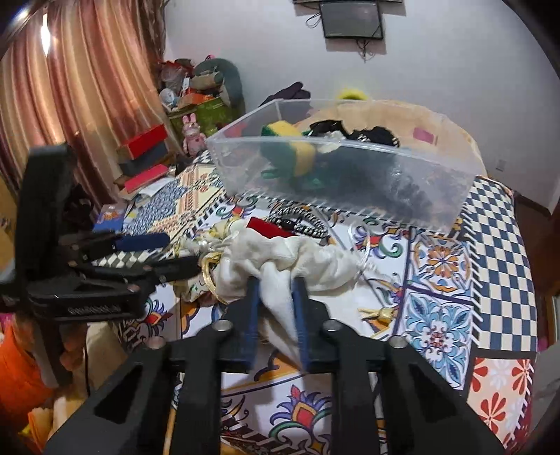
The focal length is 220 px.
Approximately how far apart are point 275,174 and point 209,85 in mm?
1748

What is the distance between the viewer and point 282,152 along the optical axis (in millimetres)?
178

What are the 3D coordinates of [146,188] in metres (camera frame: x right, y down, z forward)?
(-0.531, -0.182, 0.783)

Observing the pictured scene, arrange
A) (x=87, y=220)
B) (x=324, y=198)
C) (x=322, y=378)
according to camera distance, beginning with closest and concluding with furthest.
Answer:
(x=322, y=378) < (x=324, y=198) < (x=87, y=220)

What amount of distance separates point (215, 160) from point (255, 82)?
168.8cm

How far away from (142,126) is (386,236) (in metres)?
1.930

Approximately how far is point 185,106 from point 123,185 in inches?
31.83

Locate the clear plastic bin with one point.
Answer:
(350, 175)

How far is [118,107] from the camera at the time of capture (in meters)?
1.178

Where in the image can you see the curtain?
(70, 88)

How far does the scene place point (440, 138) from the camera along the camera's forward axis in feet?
1.708

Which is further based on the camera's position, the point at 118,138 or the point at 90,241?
the point at 118,138

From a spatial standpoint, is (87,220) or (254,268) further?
(87,220)

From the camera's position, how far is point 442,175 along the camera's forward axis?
119 millimetres

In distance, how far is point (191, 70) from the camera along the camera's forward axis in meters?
1.458

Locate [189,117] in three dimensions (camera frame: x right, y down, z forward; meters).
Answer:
(-0.457, -0.621, 0.994)

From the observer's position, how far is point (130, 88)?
1186 mm

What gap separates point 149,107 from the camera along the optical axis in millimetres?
1356

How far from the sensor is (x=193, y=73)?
1.463 meters
